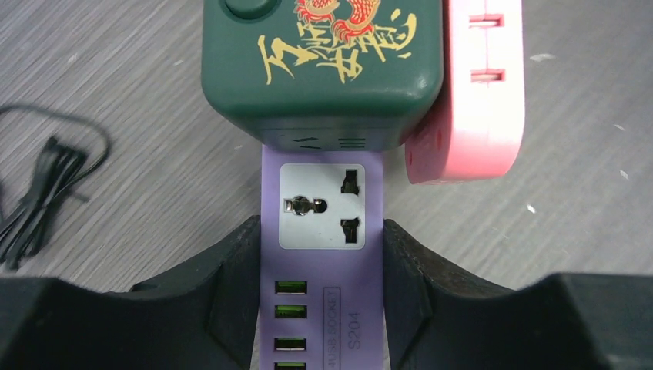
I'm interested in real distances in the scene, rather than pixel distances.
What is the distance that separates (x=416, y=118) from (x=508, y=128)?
2.0cm

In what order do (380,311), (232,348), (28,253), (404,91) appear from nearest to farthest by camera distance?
(404,91) → (232,348) → (380,311) → (28,253)

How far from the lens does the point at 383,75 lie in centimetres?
7.1

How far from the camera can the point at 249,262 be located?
11.4 centimetres

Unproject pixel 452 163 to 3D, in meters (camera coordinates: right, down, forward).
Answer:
(0.031, -0.006, 0.082)

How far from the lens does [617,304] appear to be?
0.033 meters

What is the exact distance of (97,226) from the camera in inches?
6.33

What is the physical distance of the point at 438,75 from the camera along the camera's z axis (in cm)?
7.2

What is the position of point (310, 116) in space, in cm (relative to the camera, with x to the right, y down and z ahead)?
(-0.4, -1.6, 7.7)

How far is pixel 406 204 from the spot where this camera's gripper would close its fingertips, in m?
0.044

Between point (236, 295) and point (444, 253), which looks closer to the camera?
point (236, 295)

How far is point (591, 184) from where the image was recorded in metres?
0.162

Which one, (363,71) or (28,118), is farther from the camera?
(28,118)

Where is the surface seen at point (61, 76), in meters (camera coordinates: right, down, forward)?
(-0.133, -0.056, 0.166)

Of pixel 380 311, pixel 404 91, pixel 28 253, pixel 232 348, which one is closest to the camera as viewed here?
pixel 404 91

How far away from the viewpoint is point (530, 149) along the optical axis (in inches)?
6.43

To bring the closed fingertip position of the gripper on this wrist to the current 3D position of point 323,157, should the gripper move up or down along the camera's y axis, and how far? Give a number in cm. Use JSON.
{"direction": "up", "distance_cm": 2.9}

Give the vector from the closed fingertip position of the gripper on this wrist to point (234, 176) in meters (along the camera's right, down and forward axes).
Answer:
(-0.042, -0.023, 0.013)

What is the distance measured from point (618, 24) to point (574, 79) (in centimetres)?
3.7

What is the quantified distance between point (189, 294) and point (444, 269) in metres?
0.063

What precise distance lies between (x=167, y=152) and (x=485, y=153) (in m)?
0.144

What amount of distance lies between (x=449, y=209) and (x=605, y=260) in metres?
0.080

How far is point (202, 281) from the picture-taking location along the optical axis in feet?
0.253

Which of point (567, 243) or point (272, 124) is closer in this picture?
point (272, 124)

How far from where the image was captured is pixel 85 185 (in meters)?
0.162

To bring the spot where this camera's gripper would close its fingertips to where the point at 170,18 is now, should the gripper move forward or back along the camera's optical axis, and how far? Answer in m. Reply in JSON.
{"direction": "forward", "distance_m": 0.018}

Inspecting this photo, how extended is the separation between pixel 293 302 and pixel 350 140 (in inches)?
2.63
